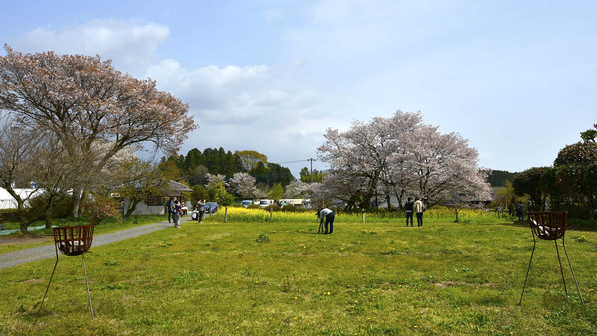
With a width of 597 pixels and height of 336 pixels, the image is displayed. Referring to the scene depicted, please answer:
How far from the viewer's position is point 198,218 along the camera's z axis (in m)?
25.1

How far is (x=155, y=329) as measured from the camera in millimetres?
4613

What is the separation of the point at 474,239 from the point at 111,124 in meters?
23.8

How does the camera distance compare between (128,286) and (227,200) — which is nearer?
(128,286)

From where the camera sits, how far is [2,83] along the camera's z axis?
73.9 feet

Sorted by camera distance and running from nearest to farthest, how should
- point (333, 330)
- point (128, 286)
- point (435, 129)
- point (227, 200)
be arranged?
point (333, 330) → point (128, 286) → point (435, 129) → point (227, 200)

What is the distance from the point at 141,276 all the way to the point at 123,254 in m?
3.41

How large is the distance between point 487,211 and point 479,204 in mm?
1765

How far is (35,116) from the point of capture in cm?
2408

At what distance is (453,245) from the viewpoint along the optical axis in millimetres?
11195

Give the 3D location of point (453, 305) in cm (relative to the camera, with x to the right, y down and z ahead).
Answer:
(229, 204, 536)

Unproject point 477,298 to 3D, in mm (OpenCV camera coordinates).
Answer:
(2797, 2037, 5684)

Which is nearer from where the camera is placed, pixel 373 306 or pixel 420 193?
pixel 373 306

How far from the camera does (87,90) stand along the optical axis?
958 inches

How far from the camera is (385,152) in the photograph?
32.4 m

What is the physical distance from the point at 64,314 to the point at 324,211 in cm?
1061

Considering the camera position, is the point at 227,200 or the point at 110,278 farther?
the point at 227,200

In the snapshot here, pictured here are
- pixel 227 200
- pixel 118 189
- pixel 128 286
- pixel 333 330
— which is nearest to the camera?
pixel 333 330

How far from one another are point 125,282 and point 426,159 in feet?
89.8

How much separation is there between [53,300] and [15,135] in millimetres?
14393

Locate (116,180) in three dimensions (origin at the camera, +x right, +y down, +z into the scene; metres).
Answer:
(-11.01, 0.74, 21.92)

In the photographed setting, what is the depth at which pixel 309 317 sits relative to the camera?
5.00 meters

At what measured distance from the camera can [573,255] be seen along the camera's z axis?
876 cm
